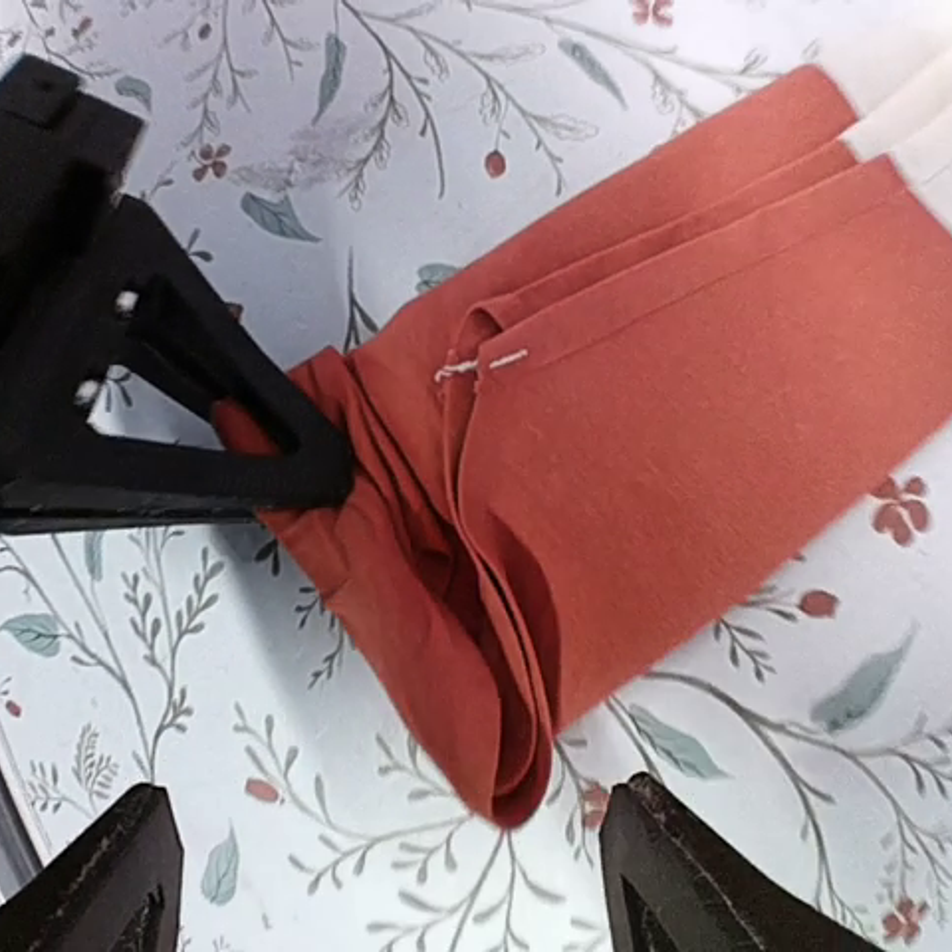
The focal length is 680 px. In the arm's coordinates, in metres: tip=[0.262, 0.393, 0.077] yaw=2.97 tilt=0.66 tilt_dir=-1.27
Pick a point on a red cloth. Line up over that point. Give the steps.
Red cloth: pixel (703, 356)
Spot straight below the gripper: (463, 739)
Error right in the picture ≈ 0.055 m
Error up in the picture ≈ 0.081 m
Picture right, in the arm's axes = (cos(yaw), sin(yaw)) = (cos(2.97), sin(2.97)) = (-0.985, 0.171)
Picture up, in the arm's axes = (-sin(yaw), cos(yaw)) = (-0.171, -0.985)
Move = error right × picture right + error up × picture up = 0.055 × (-0.985, 0.171) + 0.081 × (-0.171, -0.985) = (-0.068, -0.070) m
Target = tip + move = (0.262, 0.393) + (-0.068, -0.070) = (0.194, 0.323) m
Length of the move = √((-0.068)² + (-0.070)²) = 0.098 m
Already lined up (within 0.02 m)? 0.098 ≥ 0.02, so no
